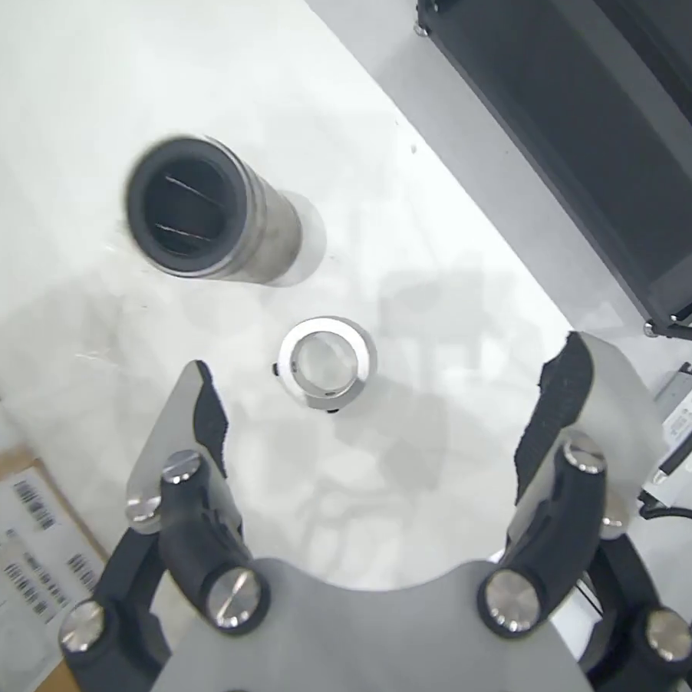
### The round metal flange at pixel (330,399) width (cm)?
approx. 4.8 cm

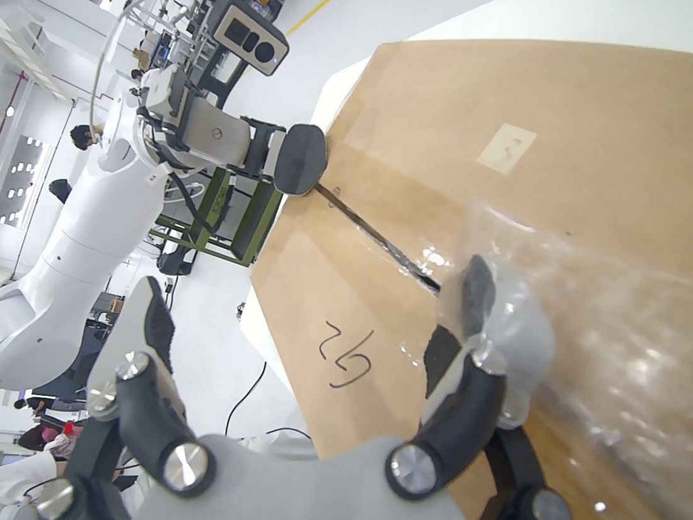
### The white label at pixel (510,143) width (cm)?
approx. 2.1 cm

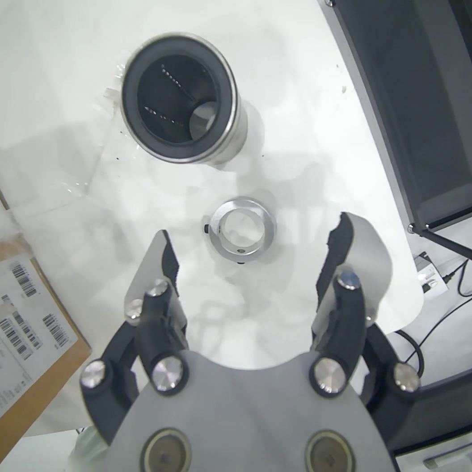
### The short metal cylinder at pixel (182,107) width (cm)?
approx. 5.2 cm

